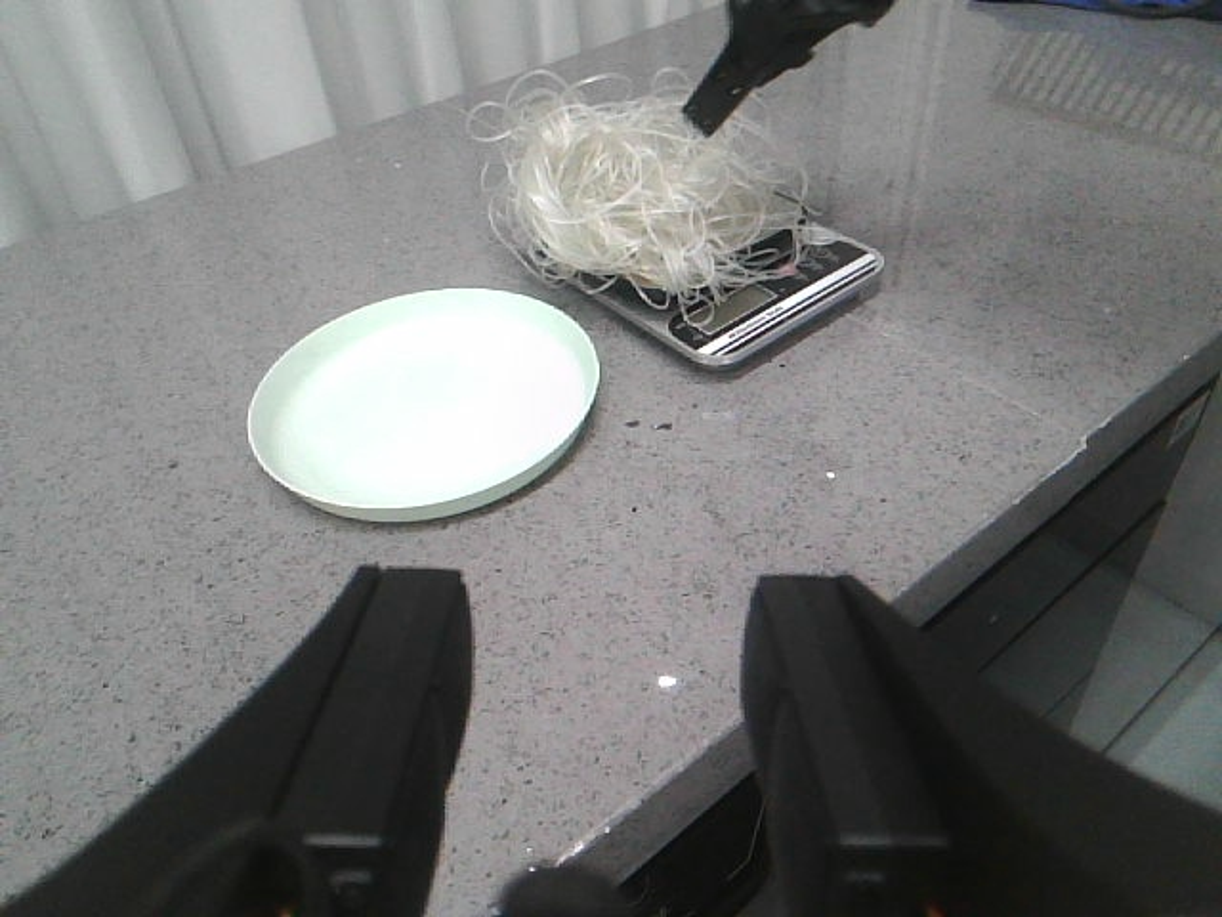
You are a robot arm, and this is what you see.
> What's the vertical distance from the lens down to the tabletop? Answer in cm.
The camera is at 31.6 cm.
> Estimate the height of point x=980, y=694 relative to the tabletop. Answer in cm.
It's 24.1 cm up.
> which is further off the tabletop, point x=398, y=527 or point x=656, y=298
It's point x=656, y=298.
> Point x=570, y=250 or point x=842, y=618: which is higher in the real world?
It's point x=842, y=618.
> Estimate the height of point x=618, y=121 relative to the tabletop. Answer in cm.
Its height is 10.2 cm.
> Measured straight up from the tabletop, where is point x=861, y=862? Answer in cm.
It's 23.8 cm up.
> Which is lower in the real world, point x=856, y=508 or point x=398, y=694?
It's point x=856, y=508.
